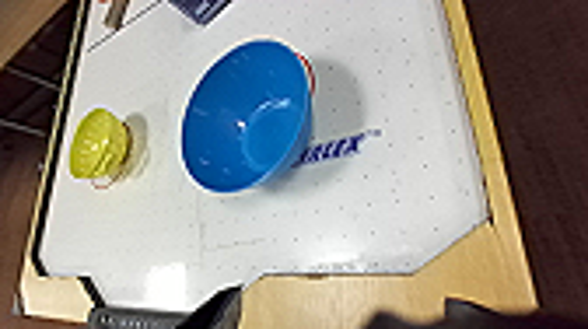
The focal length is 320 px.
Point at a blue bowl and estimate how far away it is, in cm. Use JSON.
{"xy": [246, 113], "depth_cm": 36.8}
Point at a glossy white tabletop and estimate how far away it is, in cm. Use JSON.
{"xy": [386, 211], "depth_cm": 26.4}
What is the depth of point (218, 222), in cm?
36.6
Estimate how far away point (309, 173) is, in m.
0.32
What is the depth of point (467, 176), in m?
0.24
